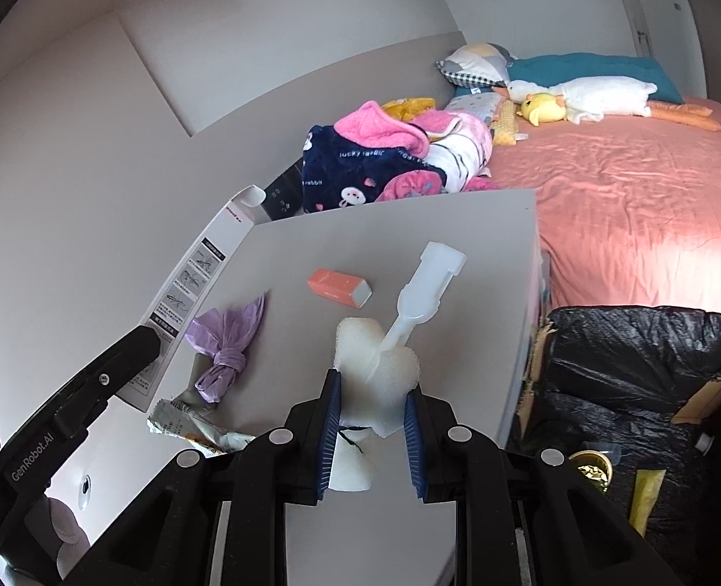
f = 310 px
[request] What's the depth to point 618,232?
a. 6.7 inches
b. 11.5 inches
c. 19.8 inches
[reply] c
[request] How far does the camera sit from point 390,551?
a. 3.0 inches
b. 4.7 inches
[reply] b
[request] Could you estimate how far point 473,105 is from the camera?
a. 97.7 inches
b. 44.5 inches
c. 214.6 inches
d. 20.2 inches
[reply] b
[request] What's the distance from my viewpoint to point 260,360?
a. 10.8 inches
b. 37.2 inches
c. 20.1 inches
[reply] a
